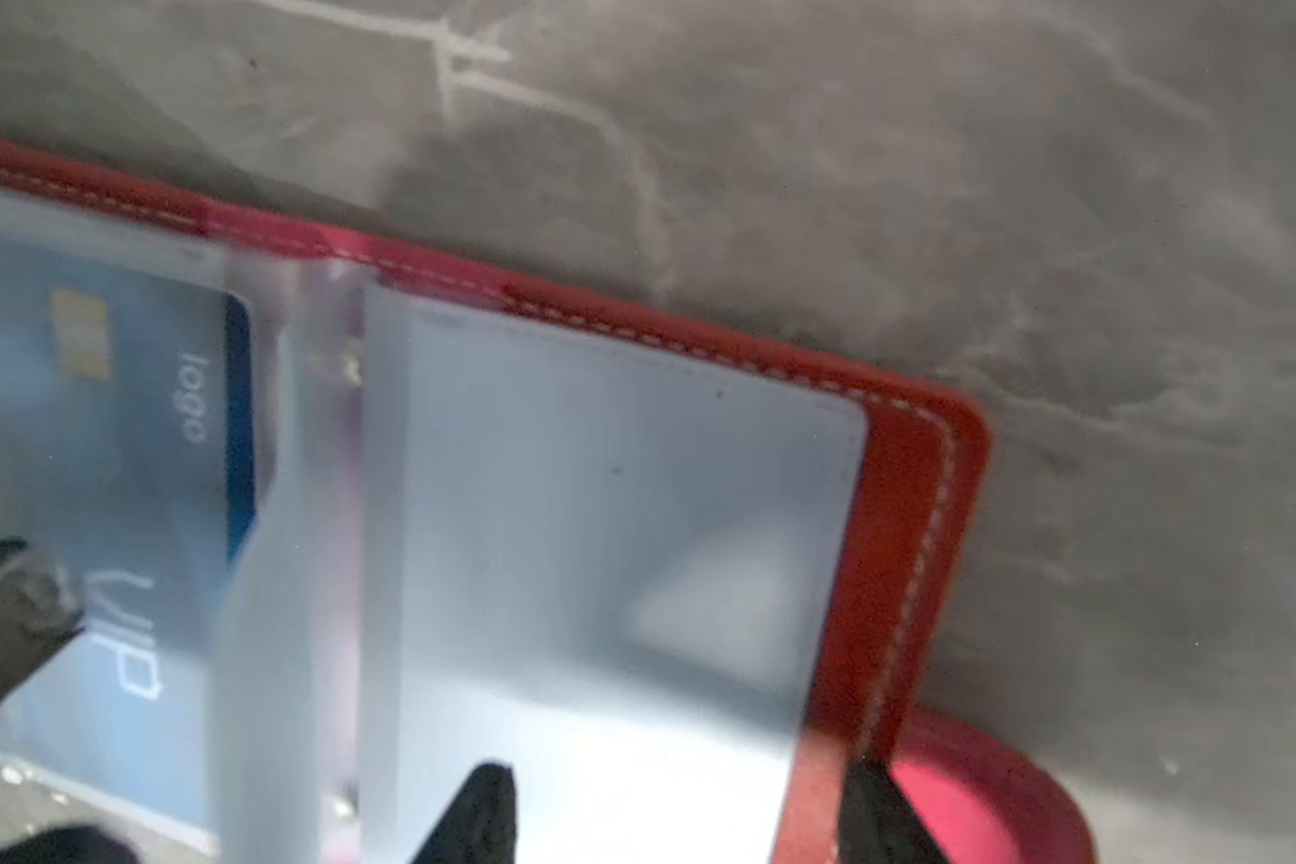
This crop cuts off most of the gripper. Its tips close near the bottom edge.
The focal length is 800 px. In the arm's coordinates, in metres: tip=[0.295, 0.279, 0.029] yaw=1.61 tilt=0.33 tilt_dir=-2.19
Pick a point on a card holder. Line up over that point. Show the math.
Card holder: pixel (599, 536)
Going straight down, the gripper lands at: (683, 729)
Error right in the picture ~ -0.012 m
Error up in the picture ~ 0.025 m
Picture right, in the arm's axes = (cos(yaw), sin(yaw)) = (cos(1.61), sin(1.61)) = (-0.039, 0.999)
Picture up, in the arm's axes = (-sin(yaw), cos(yaw)) = (-0.999, -0.039)
Move = error right * picture right + error up * picture up = -0.012 * (-0.039, 0.999) + 0.025 * (-0.999, -0.039) = (-0.025, -0.013) m
New position = tip + move = (0.295, 0.279) + (-0.025, -0.013) = (0.270, 0.266) m
Length of the move = sqrt((-0.025)**2 + (-0.013)**2) = 0.028 m
Lined up to begin with (within 0.02 m)? 0.028 >= 0.02, so no
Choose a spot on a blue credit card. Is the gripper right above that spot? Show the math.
Blue credit card: pixel (84, 367)
Going straight down, the gripper lands at: (683, 729)
Error right in the picture ~ -0.084 m
Error up in the picture ~ 0.042 m
Picture right, in the arm's axes = (cos(yaw), sin(yaw)) = (cos(1.61), sin(1.61)) = (-0.039, 0.999)
Picture up, in the arm's axes = (-sin(yaw), cos(yaw)) = (-0.999, -0.039)
Move = error right * picture right + error up * picture up = -0.084 * (-0.039, 0.999) + 0.042 * (-0.999, -0.039) = (-0.039, -0.086) m
New position = tip + move = (0.295, 0.279) + (-0.039, -0.086) = (0.256, 0.193) m
Length of the move = sqrt((-0.039)**2 + (-0.086)**2) = 0.094 m
Lined up (within 0.02 m)? 0.094 >= 0.02, so no
